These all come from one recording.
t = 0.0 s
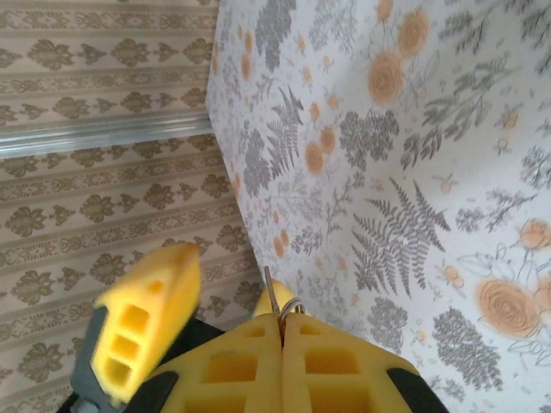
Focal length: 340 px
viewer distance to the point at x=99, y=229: 72.8 centimetres
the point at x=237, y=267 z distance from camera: 78.2 centimetres
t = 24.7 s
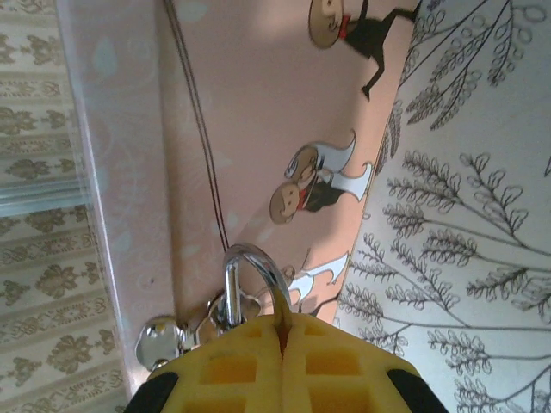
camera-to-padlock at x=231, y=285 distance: 9.6 centimetres
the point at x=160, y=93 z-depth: 6.2 centimetres
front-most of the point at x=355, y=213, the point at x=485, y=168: the point at x=485, y=168
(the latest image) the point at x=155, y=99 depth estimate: 6.2 centimetres
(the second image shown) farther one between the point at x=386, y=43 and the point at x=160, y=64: the point at x=386, y=43
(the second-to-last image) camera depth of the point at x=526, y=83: 18.5 centimetres
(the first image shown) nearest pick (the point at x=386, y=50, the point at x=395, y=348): the point at x=386, y=50
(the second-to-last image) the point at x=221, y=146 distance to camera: 78.1 centimetres
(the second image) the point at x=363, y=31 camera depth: 8.3 centimetres
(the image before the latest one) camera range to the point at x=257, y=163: 59.0 centimetres
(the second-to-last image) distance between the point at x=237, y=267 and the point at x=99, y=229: 31.5 centimetres
